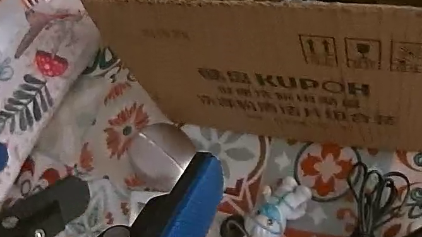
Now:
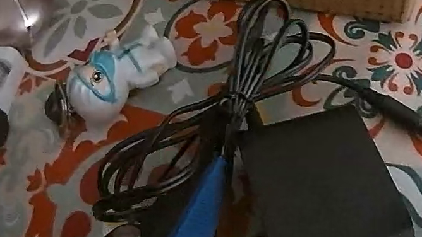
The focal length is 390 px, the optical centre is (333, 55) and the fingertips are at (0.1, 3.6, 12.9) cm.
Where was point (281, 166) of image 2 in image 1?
out of view
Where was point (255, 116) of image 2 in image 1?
out of view
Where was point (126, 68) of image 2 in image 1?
[284, 211]
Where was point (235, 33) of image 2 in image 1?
[345, 171]
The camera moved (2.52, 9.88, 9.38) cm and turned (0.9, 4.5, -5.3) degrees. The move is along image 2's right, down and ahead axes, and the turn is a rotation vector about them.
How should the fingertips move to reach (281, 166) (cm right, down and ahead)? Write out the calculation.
Same point in image 1: out of view, so can't triangulate
Depth ≈ 11.2 cm
Right of the camera ≈ -1.6 cm
Down from the camera ≈ 3.3 cm
From the fingertips = (right, down, depth) − fingertips = (-1.6, 3.3, 11.2) − (0.1, 3.6, 12.9) = (-1.7, -0.3, -1.7) cm
Between the fingers? yes
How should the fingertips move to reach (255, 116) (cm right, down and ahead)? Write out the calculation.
Same point in image 1: out of view, so can't triangulate
Depth ≈ 12.9 cm
Right of the camera = (x − centre x) × depth ÷ focal length = (255 − 333) × 12.9 ÷ 390 = -2.6 cm
Down from the camera = (y − centre y) × depth ÷ focal length = (116 − 55) × 12.9 ÷ 390 = 2.0 cm
From the fingertips = (right, down, depth) − fingertips = (-2.6, 2.0, 12.9) − (0.1, 3.6, 12.9) = (-2.7, -1.6, 0.0) cm
Between the fingers? maybe
